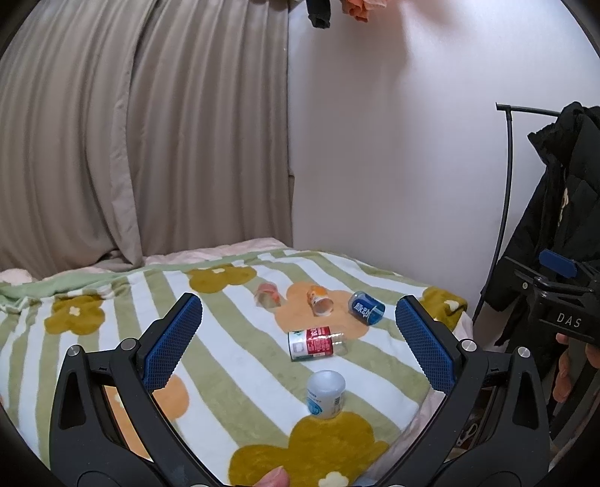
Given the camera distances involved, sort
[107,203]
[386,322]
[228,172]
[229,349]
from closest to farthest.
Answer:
[229,349] → [386,322] → [107,203] → [228,172]

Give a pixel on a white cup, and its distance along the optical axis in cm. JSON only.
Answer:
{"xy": [325, 394], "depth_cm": 28.9}

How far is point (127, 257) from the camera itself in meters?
0.73

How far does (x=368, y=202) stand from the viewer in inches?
35.61

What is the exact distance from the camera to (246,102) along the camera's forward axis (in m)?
1.05

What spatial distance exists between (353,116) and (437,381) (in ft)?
3.24

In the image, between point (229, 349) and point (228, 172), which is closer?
point (229, 349)

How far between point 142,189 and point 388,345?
1.13 metres

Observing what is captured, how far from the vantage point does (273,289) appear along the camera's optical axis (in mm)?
658

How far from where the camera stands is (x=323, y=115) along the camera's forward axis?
0.97 meters

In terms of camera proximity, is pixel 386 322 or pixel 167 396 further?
pixel 386 322

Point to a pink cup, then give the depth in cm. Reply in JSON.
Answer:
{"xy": [267, 294], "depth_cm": 64.8}

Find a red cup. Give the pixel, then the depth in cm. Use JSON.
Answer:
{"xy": [311, 343], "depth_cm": 44.5}

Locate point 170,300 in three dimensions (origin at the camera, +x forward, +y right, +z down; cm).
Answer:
(62.9, -39.6, 19.7)

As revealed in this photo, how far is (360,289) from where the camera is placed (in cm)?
70.0

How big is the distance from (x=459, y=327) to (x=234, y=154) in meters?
1.18

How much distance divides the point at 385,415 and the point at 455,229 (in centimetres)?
62.4

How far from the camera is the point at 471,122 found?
50.4 cm

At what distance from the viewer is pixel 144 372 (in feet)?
0.19

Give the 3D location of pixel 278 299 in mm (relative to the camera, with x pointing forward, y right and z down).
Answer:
(647, -50, 178)
